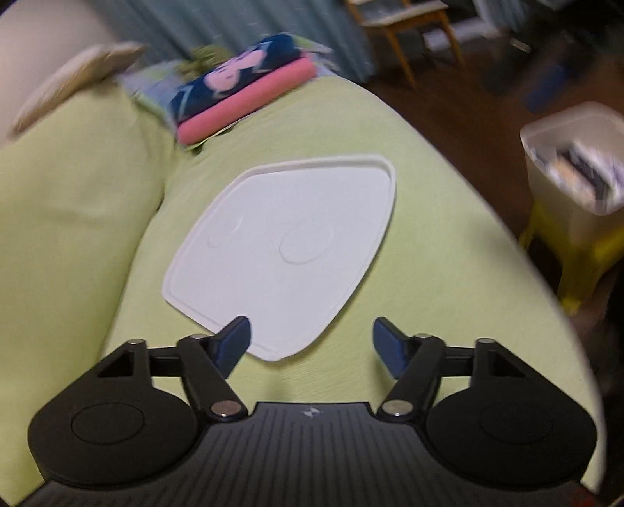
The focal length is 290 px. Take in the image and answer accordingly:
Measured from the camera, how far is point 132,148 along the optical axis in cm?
67.2

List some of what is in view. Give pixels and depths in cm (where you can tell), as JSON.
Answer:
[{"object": "pale-green sofa cover", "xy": [437, 242], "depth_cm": 20.5}, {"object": "flat white plastic lid", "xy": [287, 250], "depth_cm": 27.4}, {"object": "yellow stool", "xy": [585, 254]}]

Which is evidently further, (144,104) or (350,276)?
(144,104)

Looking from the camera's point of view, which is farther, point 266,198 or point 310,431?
point 266,198

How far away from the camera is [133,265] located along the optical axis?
0.52 metres

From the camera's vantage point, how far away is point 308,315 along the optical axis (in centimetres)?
21.5

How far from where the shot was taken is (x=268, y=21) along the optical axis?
1371 millimetres

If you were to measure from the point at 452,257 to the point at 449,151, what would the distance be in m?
0.90

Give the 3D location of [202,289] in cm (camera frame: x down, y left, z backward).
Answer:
(3.9, 12.2, -30.8)

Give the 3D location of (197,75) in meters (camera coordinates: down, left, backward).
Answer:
(-0.854, 0.555, -1.130)

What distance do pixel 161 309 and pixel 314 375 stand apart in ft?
0.83

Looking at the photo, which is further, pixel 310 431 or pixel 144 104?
pixel 144 104

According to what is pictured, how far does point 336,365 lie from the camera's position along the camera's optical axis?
0.18m

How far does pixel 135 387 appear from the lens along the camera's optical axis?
6.1cm

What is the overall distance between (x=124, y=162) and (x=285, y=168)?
1.769 ft

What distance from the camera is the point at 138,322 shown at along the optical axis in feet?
1.19

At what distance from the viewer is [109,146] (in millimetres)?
582

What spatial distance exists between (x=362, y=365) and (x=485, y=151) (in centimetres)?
95.1
